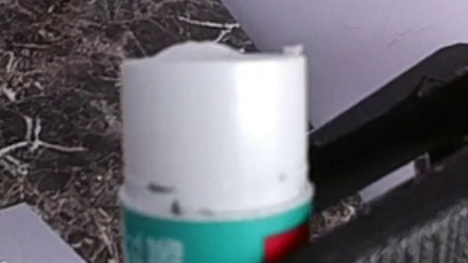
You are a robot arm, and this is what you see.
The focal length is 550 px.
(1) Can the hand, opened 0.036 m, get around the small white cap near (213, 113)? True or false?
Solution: true
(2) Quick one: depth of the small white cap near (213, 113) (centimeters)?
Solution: approximately 5.7 cm
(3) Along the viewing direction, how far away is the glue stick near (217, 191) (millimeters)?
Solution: approximately 58 mm
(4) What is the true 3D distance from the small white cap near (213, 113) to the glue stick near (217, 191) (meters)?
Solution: approximately 0.008 m
